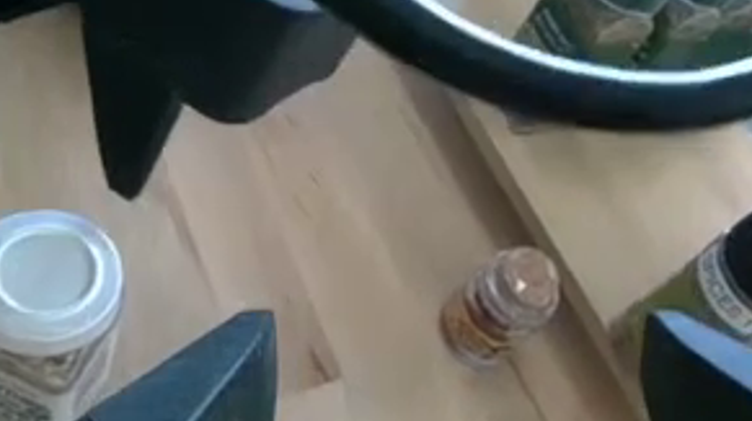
1. Ignore everything else; how wide is the spice jar near column 505, row 303?
3 centimetres
2. What depth does the camera see the spice jar near column 505, row 303 at?
(A) 38 centimetres
(B) 26 centimetres
(C) 55 centimetres
(D) 18 centimetres
(A) 38 centimetres
3. What is the distance between the camera and the round white plastic jar cap near column 45, row 264?
(A) 13 centimetres
(B) 25 centimetres
(B) 25 centimetres
